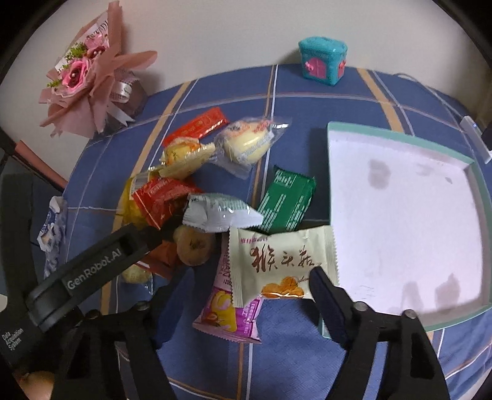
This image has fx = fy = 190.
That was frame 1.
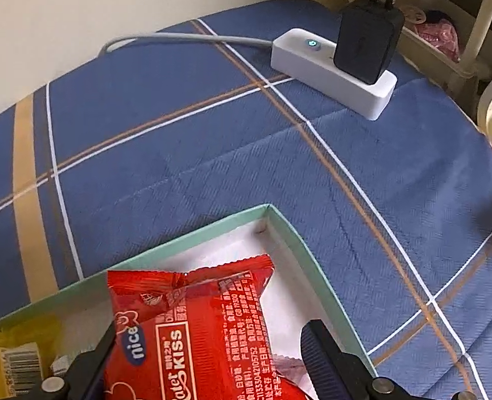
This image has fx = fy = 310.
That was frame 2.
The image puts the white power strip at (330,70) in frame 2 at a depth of 247 mm.
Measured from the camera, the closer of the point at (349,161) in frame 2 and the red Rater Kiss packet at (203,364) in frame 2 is the red Rater Kiss packet at (203,364) in frame 2.
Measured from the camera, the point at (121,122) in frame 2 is 248 mm away.
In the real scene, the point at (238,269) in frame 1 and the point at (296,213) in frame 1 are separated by 74 mm, point to point.
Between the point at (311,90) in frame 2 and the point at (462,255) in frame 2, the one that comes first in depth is the point at (462,255) in frame 2.
